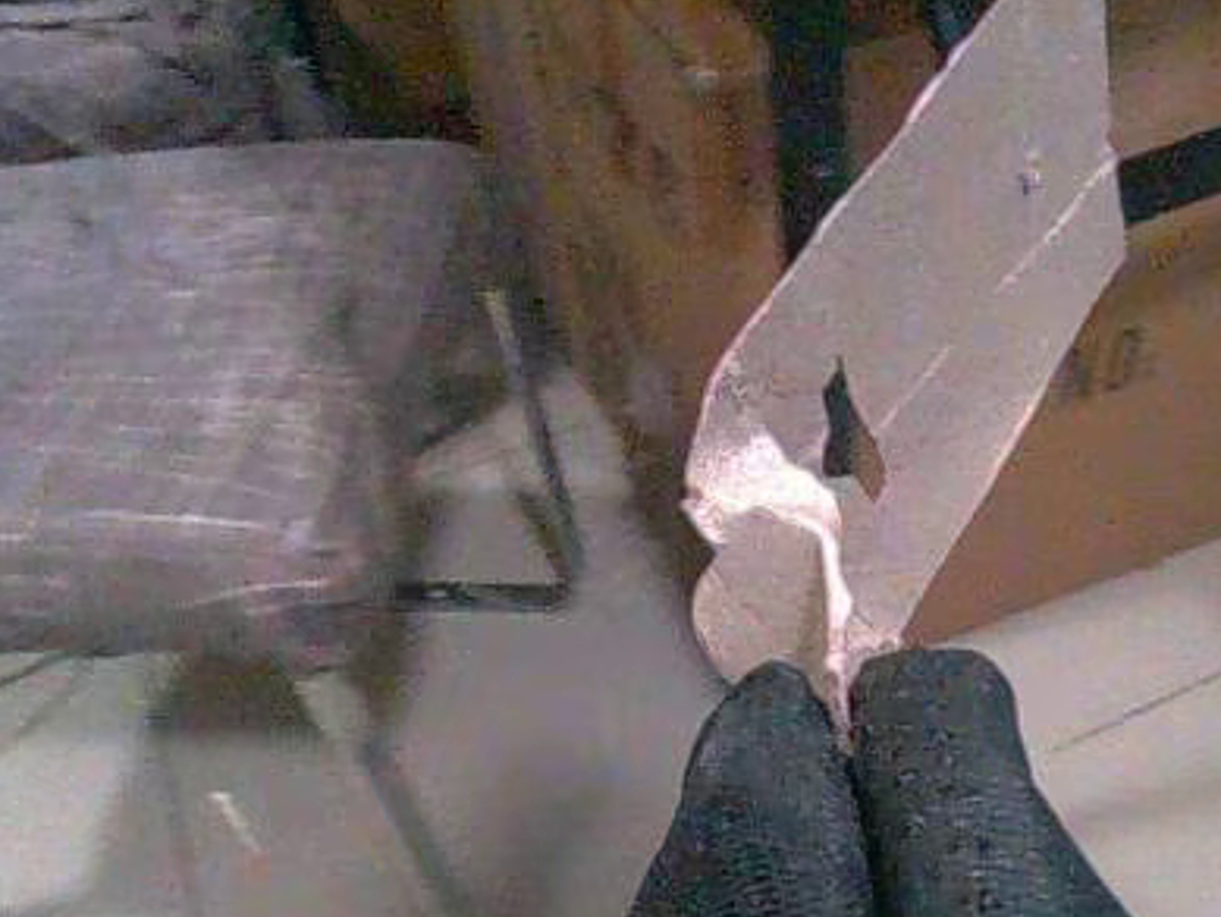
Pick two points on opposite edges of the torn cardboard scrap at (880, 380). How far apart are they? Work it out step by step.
Actual size ≈ 7.4 cm
Opposite edges: (712, 661), (1103, 9)
Apparent size = √((1103 - 712)² + (661 - 9)²) = 760 px
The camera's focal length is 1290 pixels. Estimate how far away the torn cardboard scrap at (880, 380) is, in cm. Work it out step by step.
Depth = focal length × actual size / apparent size = 1290 × 7.4 / 760 = 12.6 cm
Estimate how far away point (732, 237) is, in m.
0.659
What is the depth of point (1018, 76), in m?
0.121
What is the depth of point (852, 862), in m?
0.070
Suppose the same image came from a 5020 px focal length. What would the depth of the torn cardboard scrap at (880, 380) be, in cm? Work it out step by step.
Depth = focal length × actual size / apparent size = 5020 × 7.4 / 760 = 48.9 cm
